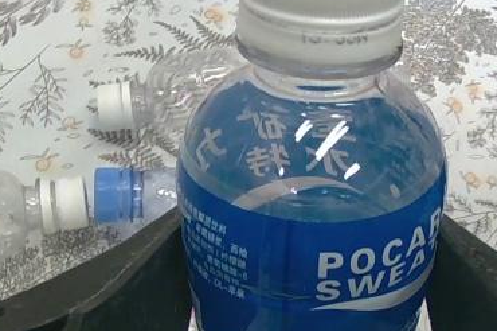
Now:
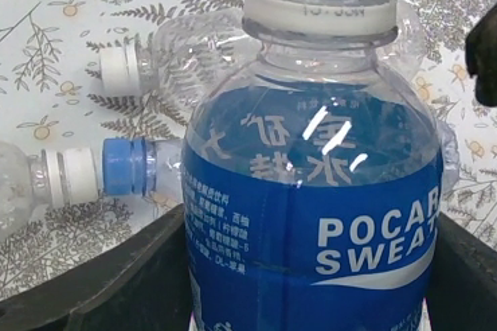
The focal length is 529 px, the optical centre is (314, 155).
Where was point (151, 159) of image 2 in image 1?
[138, 188]
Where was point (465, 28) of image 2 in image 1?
[460, 63]
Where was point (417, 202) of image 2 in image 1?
moved
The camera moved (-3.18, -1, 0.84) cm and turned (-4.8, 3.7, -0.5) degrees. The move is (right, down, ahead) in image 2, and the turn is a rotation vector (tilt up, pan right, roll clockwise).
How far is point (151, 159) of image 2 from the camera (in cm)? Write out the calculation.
Same point in image 1: (138, 188)
Lens distortion: small
With the camera's turn undone = (138, 188) rotated by (4.8, -3.7, 0.5) degrees = (99, 142)
Disparity in x = 99 - 151 = -52 px
Pixels from centre = 99 - 314 = -215 px
Depth = (focal length × move right - pixels from centre × move ahead) / disparity = (529 × (-3.18) - (-215) × 0.84) / (-52) = (-1682.22 - (-180.6)) / (-52) = -1501.62 / (-52) = 28.9 cm
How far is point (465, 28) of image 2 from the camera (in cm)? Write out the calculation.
Same point in image 1: (460, 63)
Lens distortion: small
With the camera's turn undone = (460, 63) rotated by (4.8, -3.7, 0.5) degrees = (427, 20)
Disparity in x = 427 - 465 = -38 px
Pixels from centre = 427 - 314 = 113 px
Depth = (focal length × move right - pixels from centre × move ahead) / disparity = (529 × (-3.18) - 113 × 0.84) / (-38) = (-1682.22 - 94.92) / (-38) = -1777.14 / (-38) = 46.8 cm
